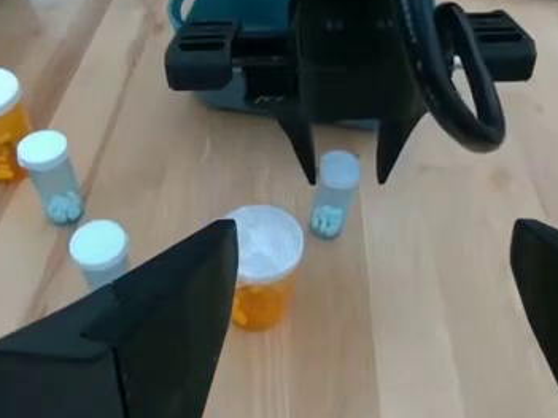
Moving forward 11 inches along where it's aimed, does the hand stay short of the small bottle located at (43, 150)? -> no
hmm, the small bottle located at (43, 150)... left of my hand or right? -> left
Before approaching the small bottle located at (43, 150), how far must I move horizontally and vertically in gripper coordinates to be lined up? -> left by 6.6 inches and down by 1.8 inches
